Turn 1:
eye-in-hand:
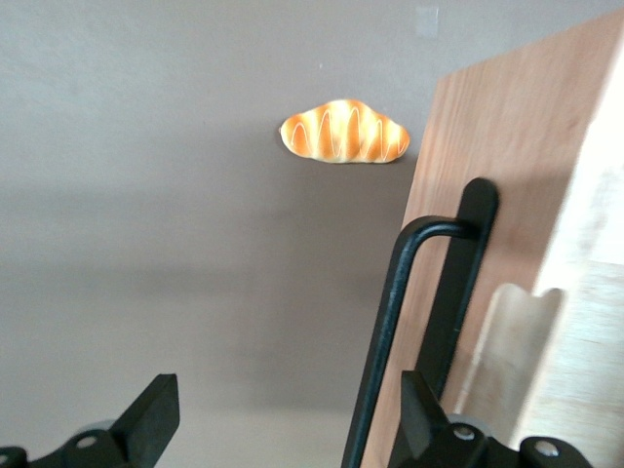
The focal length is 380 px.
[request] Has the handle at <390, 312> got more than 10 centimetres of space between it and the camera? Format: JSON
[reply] {"answer": true}
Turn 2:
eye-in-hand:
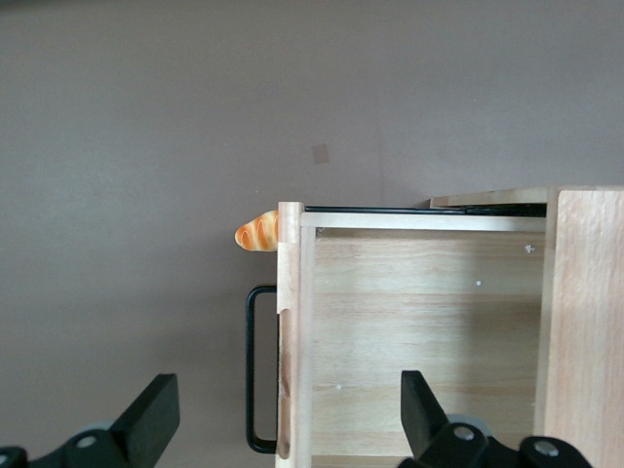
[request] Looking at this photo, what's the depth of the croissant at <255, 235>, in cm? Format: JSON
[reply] {"answer_cm": 58.1}
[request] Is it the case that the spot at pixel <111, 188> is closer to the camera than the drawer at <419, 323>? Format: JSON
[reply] {"answer": false}
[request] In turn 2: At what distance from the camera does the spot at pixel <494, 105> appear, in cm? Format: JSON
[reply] {"answer_cm": 60.5}
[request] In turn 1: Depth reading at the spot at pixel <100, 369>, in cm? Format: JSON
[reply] {"answer_cm": 45.4}
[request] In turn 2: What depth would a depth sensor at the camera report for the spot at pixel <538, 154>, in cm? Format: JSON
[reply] {"answer_cm": 61.1}
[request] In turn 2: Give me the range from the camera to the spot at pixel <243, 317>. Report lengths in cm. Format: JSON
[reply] {"answer_cm": 62.3}
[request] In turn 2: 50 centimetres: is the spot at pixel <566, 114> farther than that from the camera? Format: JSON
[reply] {"answer": true}
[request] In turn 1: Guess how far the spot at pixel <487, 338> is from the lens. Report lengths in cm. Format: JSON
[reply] {"answer_cm": 15.6}
